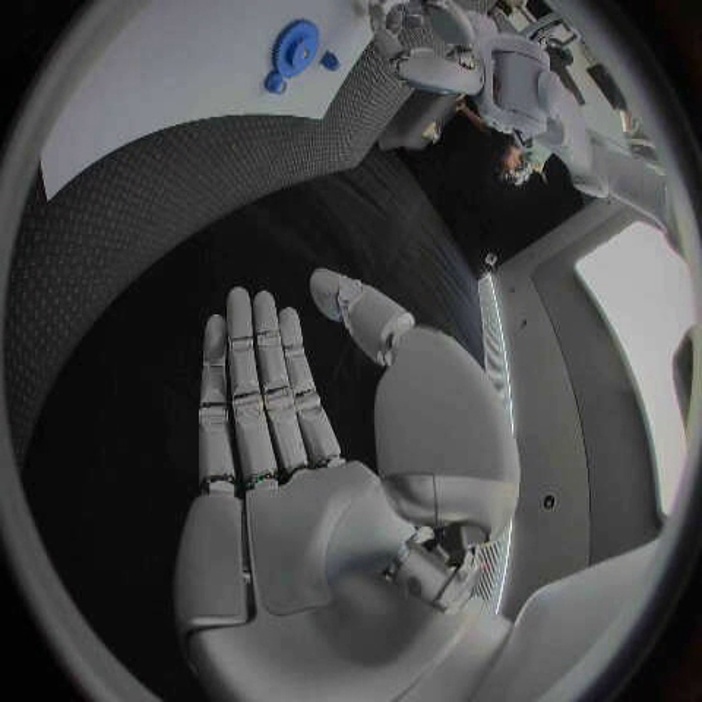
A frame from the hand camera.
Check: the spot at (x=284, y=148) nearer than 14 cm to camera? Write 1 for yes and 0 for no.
0
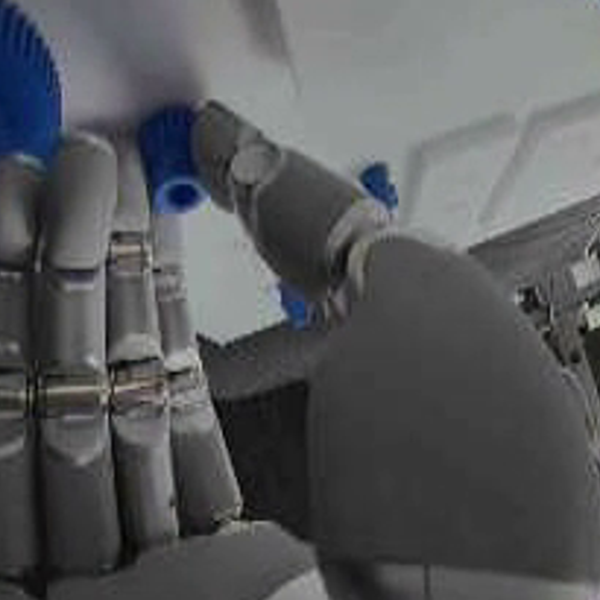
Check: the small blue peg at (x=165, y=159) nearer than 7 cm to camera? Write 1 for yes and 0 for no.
0
